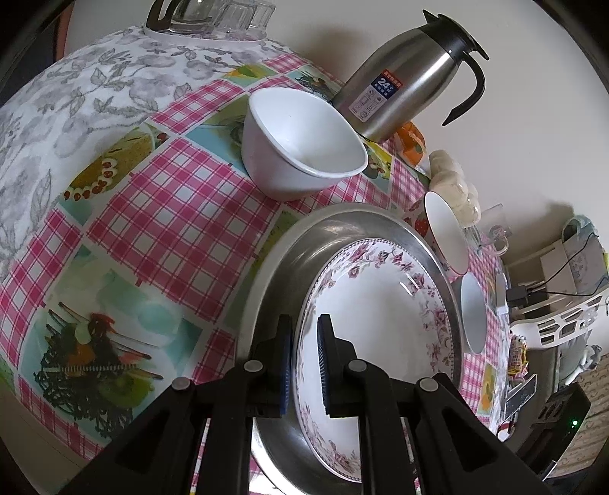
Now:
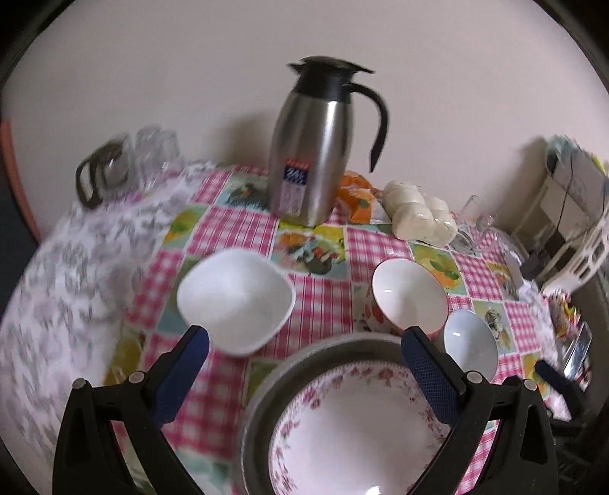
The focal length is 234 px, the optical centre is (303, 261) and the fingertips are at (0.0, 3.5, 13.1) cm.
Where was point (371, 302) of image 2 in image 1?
[416, 217]
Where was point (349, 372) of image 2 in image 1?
[395, 255]
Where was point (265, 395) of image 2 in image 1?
[314, 226]
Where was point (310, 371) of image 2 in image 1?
[362, 231]
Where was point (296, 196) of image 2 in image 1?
[372, 104]
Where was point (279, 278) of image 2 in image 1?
[356, 143]
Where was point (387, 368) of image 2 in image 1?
[421, 276]
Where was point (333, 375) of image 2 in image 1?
[383, 248]
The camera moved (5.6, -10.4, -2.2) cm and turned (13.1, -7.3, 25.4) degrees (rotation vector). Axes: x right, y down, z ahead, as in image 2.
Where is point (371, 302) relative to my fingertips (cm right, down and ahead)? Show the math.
In image 1: (416, 217)
Lens distortion: too large to triangulate
Depth by eye ≈ 25.4 cm
Right of the camera ≈ 7.7 cm
Down from the camera ≈ 4.6 cm
Offset = (right, down, depth) − fingertips = (7.7, 4.6, 25.4) − (0.0, 3.5, 13.1) = (7.7, 1.1, 12.3) cm
Between the fingers? no
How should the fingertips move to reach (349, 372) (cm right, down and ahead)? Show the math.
In image 1: (395, 255)
Lens distortion: too large to triangulate
Depth by eye ≈ 19.5 cm
Right of the camera ≈ 4.3 cm
Down from the camera ≈ 10.1 cm
Offset = (right, down, depth) − fingertips = (4.3, 10.1, 19.5) − (0.0, 3.5, 13.1) = (4.3, 6.6, 6.4) cm
Between the fingers? no
